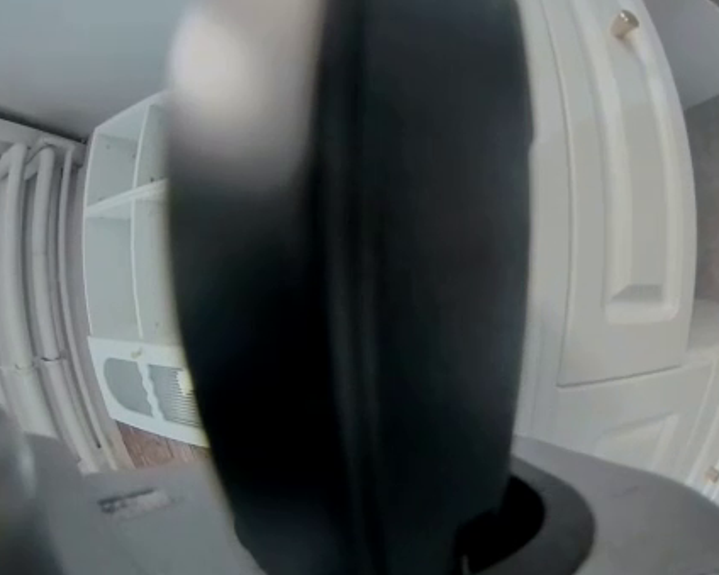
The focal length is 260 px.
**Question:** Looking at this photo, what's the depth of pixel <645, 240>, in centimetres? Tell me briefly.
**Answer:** Looking through the camera, pixel <645, 240> is about 11.0 centimetres away.

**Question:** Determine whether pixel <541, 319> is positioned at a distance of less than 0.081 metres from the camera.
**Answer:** no

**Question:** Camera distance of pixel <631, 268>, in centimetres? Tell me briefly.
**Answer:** From the lens, pixel <631, 268> is about 11.5 centimetres away.

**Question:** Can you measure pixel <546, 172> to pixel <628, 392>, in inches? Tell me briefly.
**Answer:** The 3D distance between pixel <546, 172> and pixel <628, 392> comes to 7.3 inches.

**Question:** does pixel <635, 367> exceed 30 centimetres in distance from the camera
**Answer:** no

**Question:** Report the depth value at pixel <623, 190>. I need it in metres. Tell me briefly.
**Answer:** Seen from the camera, pixel <623, 190> lies at a depth of 0.110 metres.

